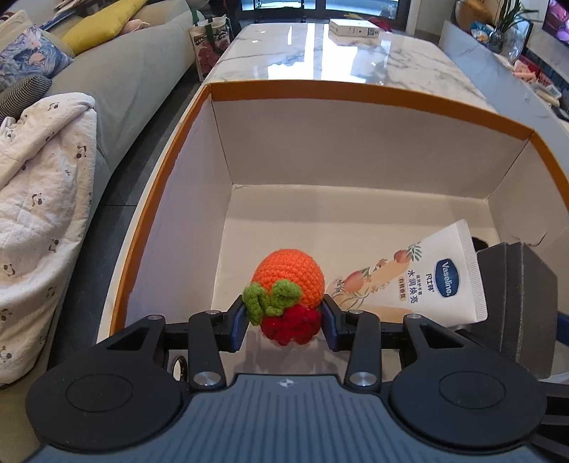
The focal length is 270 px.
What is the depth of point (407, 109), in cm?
16.6
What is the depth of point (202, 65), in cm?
105.1
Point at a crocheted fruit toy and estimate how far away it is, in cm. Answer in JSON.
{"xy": [283, 295], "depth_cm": 12.3}
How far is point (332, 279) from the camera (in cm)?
20.6
